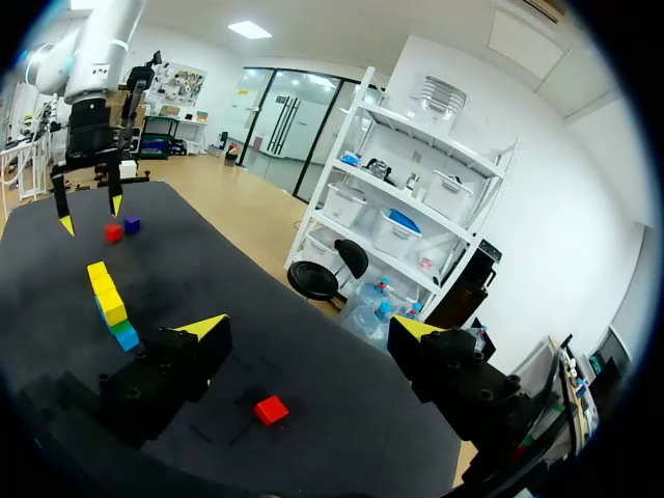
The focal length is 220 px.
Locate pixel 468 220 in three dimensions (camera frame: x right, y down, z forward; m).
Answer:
(1.196, -0.164, 1.430)

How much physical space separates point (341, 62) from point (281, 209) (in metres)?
2.58

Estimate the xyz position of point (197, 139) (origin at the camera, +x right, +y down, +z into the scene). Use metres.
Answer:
(-2.472, -2.111, 3.708)

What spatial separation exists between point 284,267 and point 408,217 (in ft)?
3.69

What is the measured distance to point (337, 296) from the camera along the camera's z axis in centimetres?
167.8

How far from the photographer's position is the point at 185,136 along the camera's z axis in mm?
3388

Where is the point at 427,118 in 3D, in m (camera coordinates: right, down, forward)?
(0.722, -0.799, 1.133)

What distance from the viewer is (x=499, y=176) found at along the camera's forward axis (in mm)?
955

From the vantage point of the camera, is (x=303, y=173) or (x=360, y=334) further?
(x=303, y=173)

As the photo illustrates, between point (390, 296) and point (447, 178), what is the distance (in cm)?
83.9

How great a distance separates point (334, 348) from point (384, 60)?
3493 millimetres

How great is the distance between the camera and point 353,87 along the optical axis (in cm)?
277.6

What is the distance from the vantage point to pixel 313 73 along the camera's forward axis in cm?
289.4

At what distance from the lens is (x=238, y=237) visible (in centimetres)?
200.3

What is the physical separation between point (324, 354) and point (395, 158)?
1.73 metres

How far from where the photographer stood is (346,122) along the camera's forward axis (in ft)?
4.40

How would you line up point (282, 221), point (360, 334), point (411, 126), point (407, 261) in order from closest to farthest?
point (360, 334) < point (411, 126) < point (407, 261) < point (282, 221)

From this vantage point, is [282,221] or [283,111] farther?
[283,111]

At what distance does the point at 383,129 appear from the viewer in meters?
1.65

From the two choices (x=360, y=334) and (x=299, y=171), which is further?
(x=299, y=171)

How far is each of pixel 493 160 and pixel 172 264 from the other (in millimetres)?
2044

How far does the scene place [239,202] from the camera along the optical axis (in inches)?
104.67

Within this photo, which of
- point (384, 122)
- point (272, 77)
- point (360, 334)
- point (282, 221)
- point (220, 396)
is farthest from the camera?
point (272, 77)
